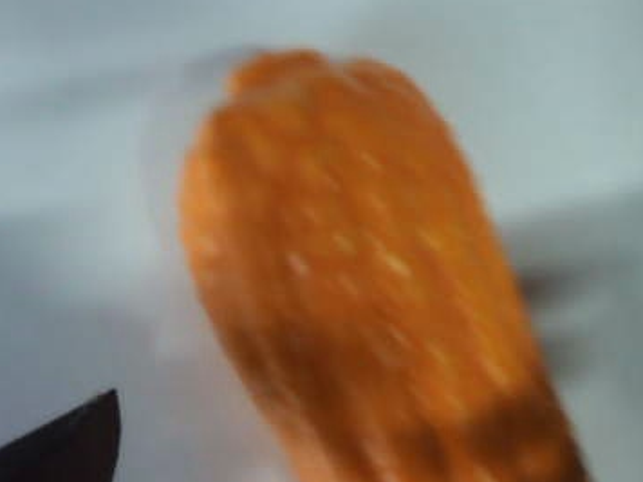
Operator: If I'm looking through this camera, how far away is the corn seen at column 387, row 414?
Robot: 12.3 centimeters
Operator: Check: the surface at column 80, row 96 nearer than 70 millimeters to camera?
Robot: No
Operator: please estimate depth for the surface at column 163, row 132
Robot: 17.5 centimeters
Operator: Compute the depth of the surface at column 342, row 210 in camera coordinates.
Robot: 12.5 centimeters
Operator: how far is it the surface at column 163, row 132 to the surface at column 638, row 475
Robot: 12.7 centimeters
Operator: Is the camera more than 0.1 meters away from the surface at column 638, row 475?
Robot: Yes
